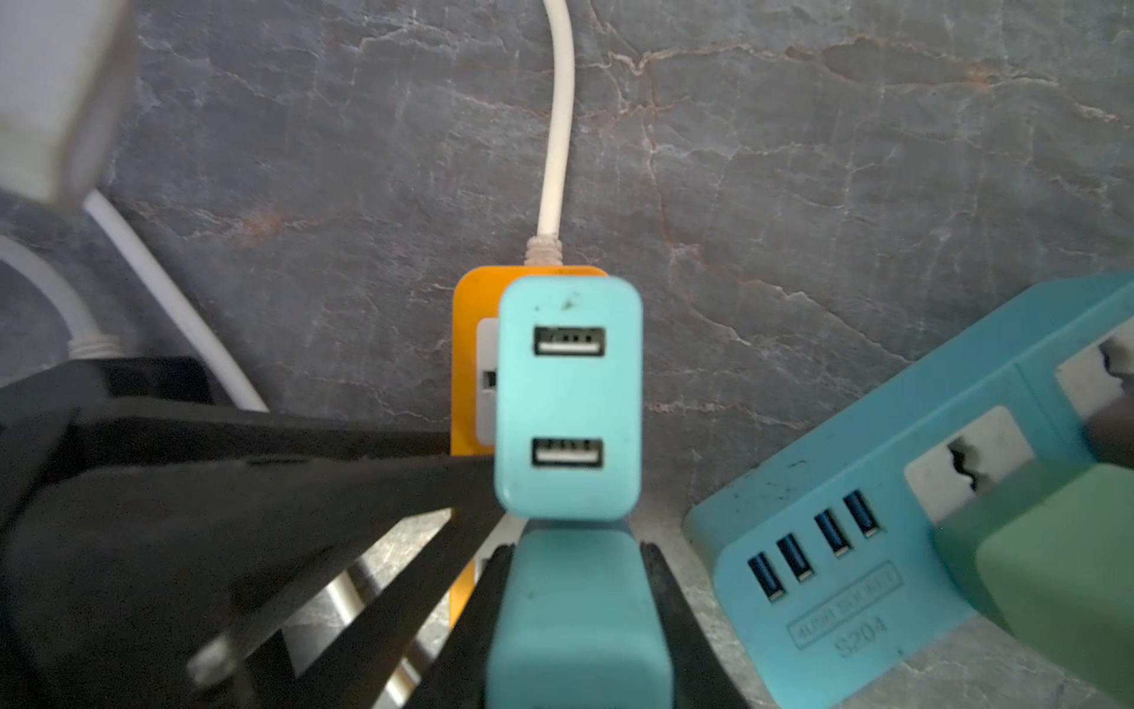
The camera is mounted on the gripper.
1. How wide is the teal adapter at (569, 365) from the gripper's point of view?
Something like 25mm.
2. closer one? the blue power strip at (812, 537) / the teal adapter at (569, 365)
The teal adapter is closer to the camera.
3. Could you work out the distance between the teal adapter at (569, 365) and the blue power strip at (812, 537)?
Just about 92mm.
